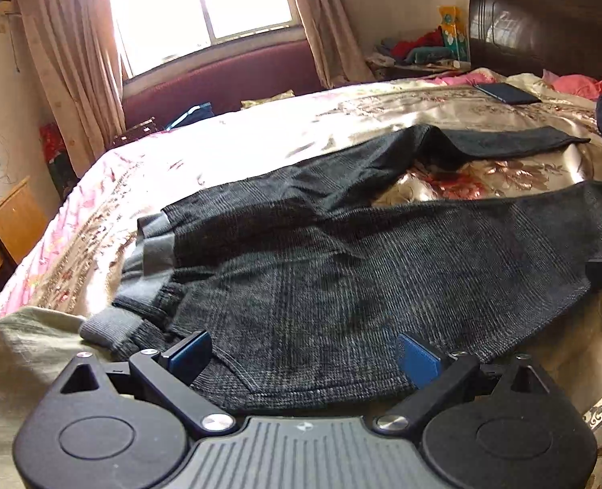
Depth-wise, the spot at pixel [318, 60] exceeds the spot at pixel [442, 135] by 1.41 m.
The distance between the lens and the spot at pixel [157, 31] is 1.72 m.
Depth-wise, of the spot at pixel [413, 55] and the spot at pixel [243, 386], the nearer is the spot at pixel [243, 386].
The distance between the lens and the spot at pixel [231, 57] is 1.78 m.
Relative to the camera, the spot at pixel [438, 99] sits at a depth of 0.68 m.
